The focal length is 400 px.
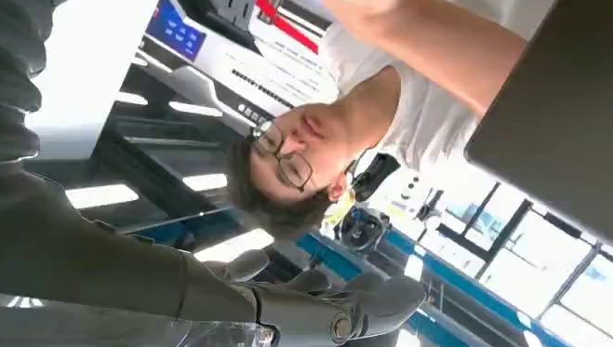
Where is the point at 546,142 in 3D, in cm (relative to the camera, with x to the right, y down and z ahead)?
(10.4, -1.3, 17.2)

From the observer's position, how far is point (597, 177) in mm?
168

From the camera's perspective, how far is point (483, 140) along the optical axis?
0.175 m

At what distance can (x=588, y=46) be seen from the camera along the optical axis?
0.174m

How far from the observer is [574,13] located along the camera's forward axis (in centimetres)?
17.5

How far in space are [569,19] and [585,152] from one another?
6.0 centimetres

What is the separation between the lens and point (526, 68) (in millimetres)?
176

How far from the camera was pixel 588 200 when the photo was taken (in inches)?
6.60

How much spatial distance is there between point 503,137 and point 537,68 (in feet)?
0.114

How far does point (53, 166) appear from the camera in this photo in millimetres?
3298

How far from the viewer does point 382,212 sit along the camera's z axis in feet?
6.726

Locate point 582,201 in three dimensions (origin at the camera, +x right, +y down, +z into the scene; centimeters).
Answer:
(11.7, 1.2, 16.8)

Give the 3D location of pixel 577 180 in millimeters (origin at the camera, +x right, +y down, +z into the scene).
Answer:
(116, 3, 169)

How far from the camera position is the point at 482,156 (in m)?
0.175
